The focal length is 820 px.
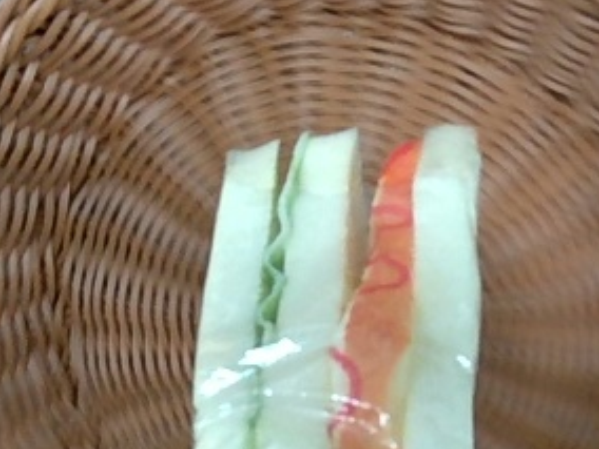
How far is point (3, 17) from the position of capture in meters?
0.27

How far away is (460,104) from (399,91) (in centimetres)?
2.1

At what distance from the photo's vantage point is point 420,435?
119 millimetres

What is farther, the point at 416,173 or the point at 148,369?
the point at 148,369

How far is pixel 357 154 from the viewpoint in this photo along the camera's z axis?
5.86 inches

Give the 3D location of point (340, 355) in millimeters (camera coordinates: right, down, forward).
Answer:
(6, 20, 126)

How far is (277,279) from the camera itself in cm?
13.6

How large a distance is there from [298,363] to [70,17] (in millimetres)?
181

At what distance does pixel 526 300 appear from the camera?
0.915 feet

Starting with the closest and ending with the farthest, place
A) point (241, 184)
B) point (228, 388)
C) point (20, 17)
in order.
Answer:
point (228, 388), point (241, 184), point (20, 17)

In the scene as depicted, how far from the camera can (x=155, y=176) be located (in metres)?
0.30

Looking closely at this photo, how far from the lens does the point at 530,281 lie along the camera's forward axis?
0.911 ft

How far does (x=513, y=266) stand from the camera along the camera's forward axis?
27.8 cm

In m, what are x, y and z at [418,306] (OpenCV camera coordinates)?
(0.019, 0.013, 0.129)

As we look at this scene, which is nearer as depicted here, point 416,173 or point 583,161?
point 416,173

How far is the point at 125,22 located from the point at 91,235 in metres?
0.08

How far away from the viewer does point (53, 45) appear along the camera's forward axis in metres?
0.27

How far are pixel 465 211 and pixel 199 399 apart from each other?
0.05m

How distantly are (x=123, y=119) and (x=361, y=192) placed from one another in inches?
6.94

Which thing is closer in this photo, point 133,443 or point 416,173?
point 416,173

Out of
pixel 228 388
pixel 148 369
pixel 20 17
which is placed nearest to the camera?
pixel 228 388

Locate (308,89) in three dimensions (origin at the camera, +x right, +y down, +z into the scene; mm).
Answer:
(4, -46, 291)
